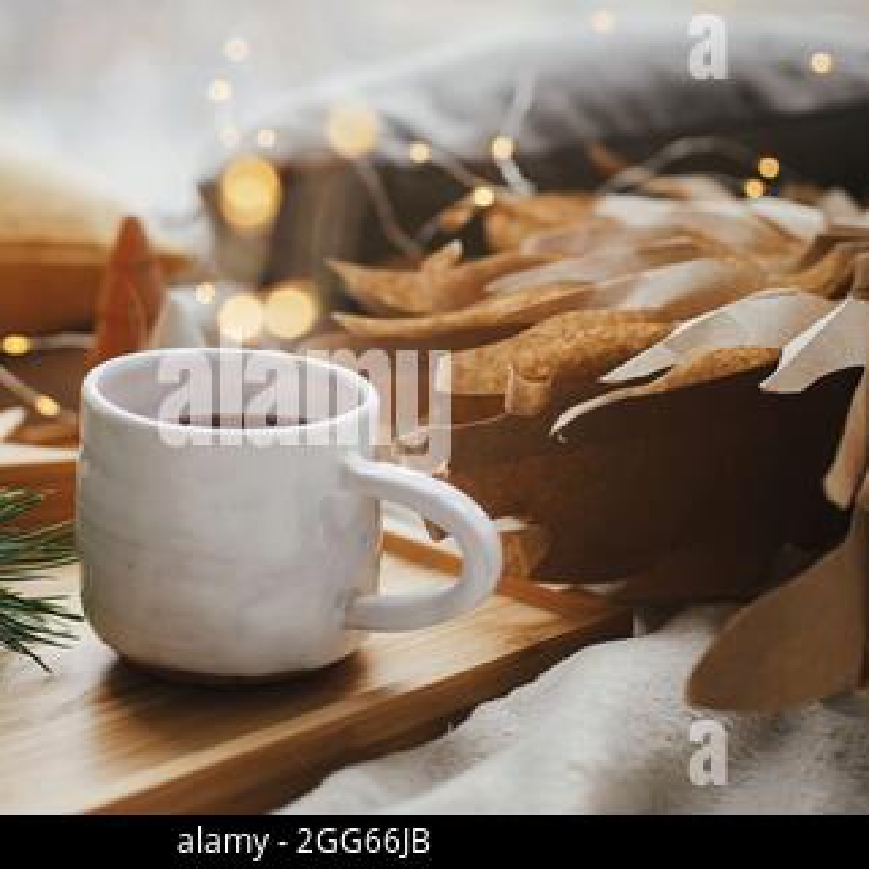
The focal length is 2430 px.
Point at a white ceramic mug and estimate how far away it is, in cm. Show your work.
Location: (251, 517)
Opposite edges: (82, 463), (490, 593)
Span in pixels = sqrt((490 - 82)^2 + (593 - 463)^2) = 428 px
Physical span ≈ 12.0 cm
Depth = focal length * physical span / span in pixels = 2430 * 12.0 / 428 = 68.1 cm
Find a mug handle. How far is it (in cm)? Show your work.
Location: (452, 522)
Opposite edges: (411, 471), (441, 620)
Span in pixels = sqrt((441 - 411)^2 + (620 - 471)^2) = 152 px
Physical span ≈ 4.2 cm
Depth = focal length * physical span / span in pixels = 2430 * 4.2 / 152 = 67.1 cm
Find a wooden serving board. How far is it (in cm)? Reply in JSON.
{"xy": [202, 726], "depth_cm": 68.4}
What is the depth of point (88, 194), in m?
1.05
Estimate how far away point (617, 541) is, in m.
0.75
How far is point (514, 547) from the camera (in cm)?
75.8
